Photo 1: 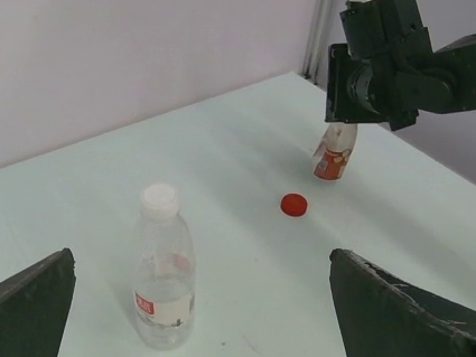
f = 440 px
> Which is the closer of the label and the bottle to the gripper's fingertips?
The bottle.
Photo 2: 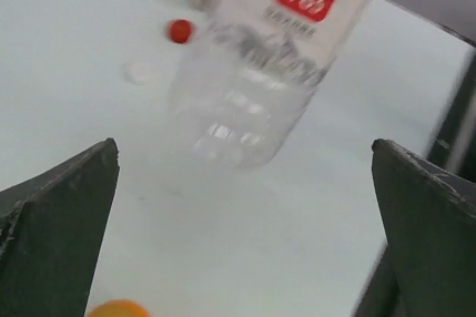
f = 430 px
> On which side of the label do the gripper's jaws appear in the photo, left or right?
Left.
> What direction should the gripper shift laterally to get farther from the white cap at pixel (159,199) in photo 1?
Right.
